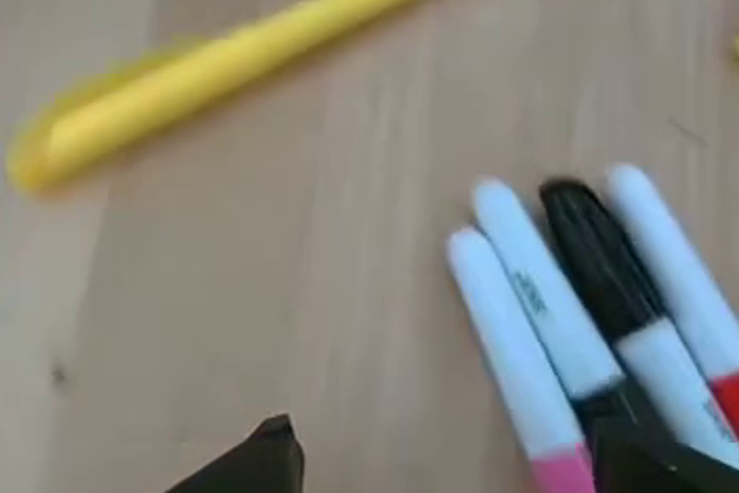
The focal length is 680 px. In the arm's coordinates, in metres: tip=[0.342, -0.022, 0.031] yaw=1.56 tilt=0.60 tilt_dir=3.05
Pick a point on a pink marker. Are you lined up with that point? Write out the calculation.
Pink marker: at (544, 426)
Spot straight below the gripper: (419, 456)
Error right in the image ~ 0.024 m
Error up in the image ~ 0.005 m
Image right, in the arm's axes = (cos(yaw), sin(yaw)) = (cos(1.56), sin(1.56)) = (0.011, 1.000)
Image up, in the arm's axes = (-sin(yaw), cos(yaw)) = (-1.000, 0.011)
Move = error right * image right + error up * image up = 0.024 * (0.011, 1.000) + 0.005 * (-1.000, 0.011) = (-0.005, 0.024) m
Goal = tip + move = (0.342, -0.022) + (-0.005, 0.024) = (0.337, 0.002) m
Length of the move = sqrt((-0.005)**2 + 0.024**2) = 0.025 m
Lined up (within 0.02 m)? 0.025 >= 0.02, so no
